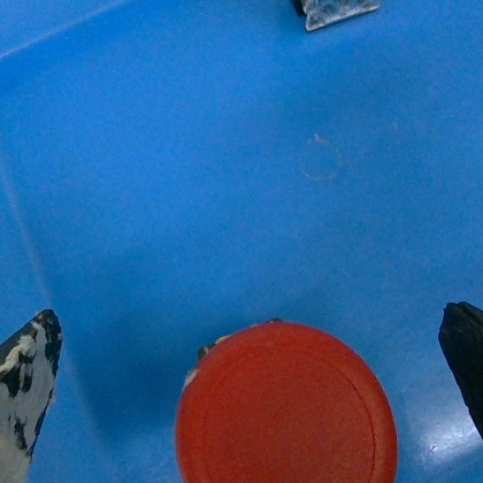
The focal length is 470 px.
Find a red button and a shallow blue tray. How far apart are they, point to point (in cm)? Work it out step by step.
Red button: pixel (284, 406), depth ≈ 8.1 cm
Shallow blue tray: pixel (132, 151), depth ≈ 17.7 cm
Gap in the image plane ≈ 7.4 cm
Depth gap = 17.7 − 8.1 = 9.6 cm
Distance = √(gap in the image plane² + depth gap²) = √(7.4² + 9.6²) = 12.1 cm
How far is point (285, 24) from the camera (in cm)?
18.7
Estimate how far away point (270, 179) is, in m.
0.169
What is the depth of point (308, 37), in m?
0.185
